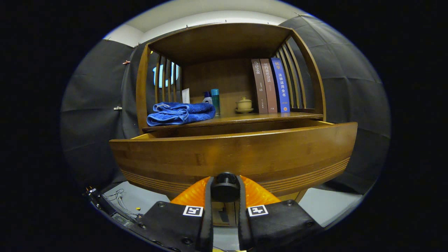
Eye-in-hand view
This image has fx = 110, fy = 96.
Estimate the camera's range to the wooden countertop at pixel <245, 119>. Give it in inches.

roughly 10.6 inches

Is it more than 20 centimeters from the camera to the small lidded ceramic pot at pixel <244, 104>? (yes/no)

yes

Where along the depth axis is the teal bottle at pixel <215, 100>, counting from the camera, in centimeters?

roughly 51.0 centimeters

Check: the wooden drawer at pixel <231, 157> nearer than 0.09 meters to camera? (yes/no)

no

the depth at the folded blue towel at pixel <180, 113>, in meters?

roughly 0.279 meters

